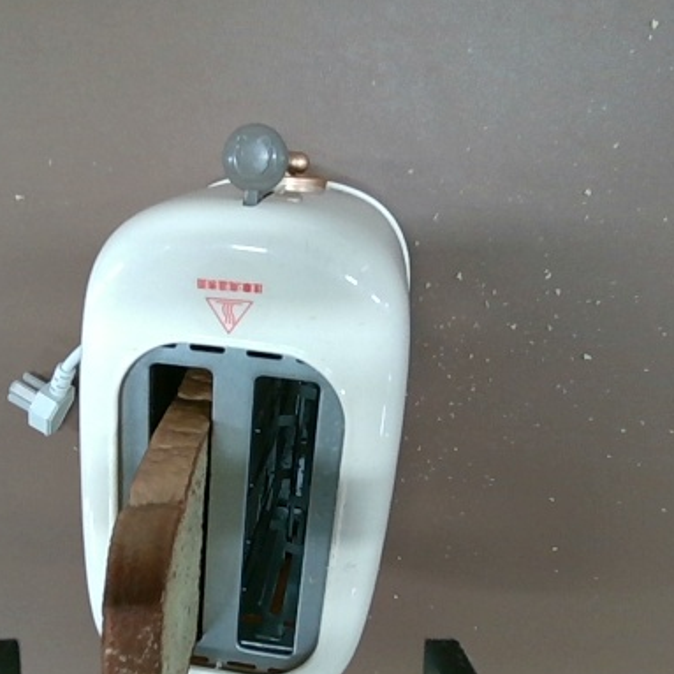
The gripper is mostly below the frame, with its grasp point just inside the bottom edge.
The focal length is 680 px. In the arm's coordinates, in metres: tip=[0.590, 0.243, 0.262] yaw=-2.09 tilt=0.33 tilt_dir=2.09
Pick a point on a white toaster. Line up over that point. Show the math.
White toaster: pixel (254, 421)
Where the gripper would land: (293, 438)
Gap right in the image ≈ -0.015 m
Gap up in the image ≈ 0.011 m
Image right, in the arm's axes = (cos(yaw), sin(yaw)) = (cos(-2.09), sin(-2.09)) = (-0.496, -0.868)
Image up, in the arm's axes = (-sin(yaw), cos(yaw)) = (0.868, -0.496)
Move = gap right × image right + gap up × image up = -0.015 × (-0.496, -0.868) + 0.011 × (0.868, -0.496) = (0.017, 0.008) m
New position = tip + move = (0.590, 0.243) + (0.017, 0.008) = (0.607, 0.251) m
Distance to move = √(0.017² + 0.008²) = 0.019 m
Already lined up (within 0.02 m)? 0.019 < 0.02, so yes
